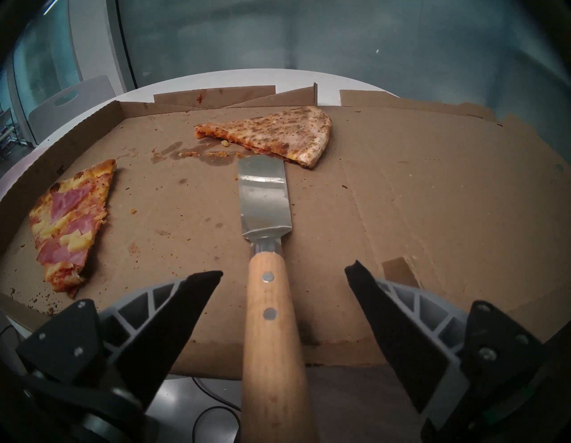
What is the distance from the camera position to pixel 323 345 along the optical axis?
4.80 inches

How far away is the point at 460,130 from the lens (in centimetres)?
33.5

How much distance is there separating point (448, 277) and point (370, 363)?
92 millimetres

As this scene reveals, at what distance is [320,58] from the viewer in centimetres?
71.4

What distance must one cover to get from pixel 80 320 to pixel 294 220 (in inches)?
6.28

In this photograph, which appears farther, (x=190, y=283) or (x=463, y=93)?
(x=463, y=93)

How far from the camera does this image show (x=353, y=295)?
0.469 ft

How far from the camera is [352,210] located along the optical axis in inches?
7.87

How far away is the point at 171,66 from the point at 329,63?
76.6 centimetres

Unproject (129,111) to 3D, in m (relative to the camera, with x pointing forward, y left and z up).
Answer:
(0.406, 0.321, 0.219)

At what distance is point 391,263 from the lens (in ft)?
0.520

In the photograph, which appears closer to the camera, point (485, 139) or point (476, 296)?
point (476, 296)

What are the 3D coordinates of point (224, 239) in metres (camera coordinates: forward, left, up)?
(0.180, 0.049, -0.019)

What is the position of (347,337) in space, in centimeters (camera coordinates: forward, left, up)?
(12.4, -4.0, -7.3)

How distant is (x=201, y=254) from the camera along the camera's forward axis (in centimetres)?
16.9

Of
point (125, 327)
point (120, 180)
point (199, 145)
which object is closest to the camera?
point (125, 327)

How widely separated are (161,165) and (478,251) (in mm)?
352

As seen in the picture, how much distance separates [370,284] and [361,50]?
0.837 metres

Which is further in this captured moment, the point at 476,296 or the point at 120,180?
the point at 120,180

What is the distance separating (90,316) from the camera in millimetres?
55

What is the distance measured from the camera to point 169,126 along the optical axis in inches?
14.15

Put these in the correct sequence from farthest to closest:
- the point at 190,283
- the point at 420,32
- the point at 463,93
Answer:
1. the point at 463,93
2. the point at 420,32
3. the point at 190,283

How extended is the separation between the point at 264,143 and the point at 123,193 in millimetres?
176
